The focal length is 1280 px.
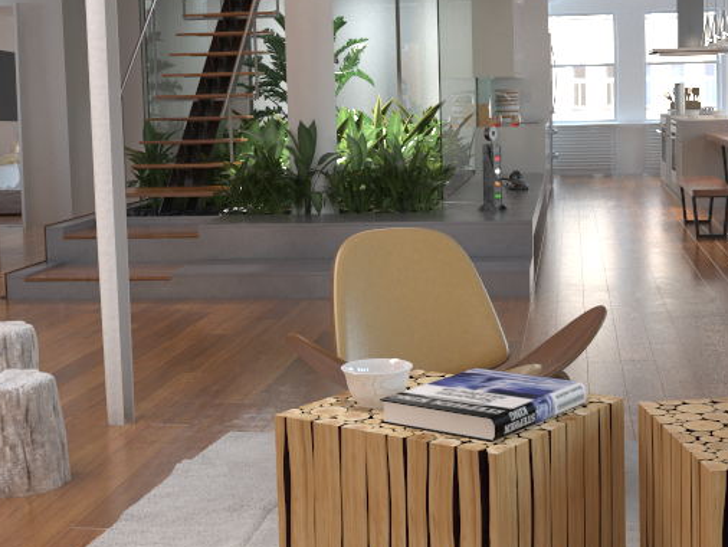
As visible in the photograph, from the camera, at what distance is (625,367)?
532cm

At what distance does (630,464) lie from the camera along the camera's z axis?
13.0ft

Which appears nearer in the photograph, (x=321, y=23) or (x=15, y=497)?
(x=15, y=497)

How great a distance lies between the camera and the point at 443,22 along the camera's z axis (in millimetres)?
9368

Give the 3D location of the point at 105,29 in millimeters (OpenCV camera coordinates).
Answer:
(-925, -876, 4597)

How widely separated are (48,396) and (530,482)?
1.99 meters

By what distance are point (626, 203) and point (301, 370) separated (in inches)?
305

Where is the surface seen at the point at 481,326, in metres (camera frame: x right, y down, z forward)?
(0.37, 0.16, 3.97)

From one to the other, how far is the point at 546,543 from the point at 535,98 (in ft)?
40.1

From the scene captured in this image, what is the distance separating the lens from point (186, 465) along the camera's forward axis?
13.4 ft

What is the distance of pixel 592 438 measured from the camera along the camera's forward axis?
2.60m

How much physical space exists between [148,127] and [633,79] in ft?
28.6

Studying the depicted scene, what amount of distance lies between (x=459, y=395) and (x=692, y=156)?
9911 millimetres

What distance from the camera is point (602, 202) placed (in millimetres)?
12816

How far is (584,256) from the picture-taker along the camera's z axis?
8773mm

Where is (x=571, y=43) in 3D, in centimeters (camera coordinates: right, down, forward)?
(279, -307, 1684)

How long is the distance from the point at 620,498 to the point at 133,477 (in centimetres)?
186

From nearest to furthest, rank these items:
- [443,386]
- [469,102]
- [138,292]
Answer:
[443,386] < [138,292] < [469,102]

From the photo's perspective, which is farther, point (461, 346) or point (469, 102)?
point (469, 102)

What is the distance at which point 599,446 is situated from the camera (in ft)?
8.61

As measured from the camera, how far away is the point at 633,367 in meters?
5.31

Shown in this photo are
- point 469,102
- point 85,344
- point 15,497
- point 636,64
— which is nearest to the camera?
point 15,497

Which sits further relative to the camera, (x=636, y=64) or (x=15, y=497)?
(x=636, y=64)
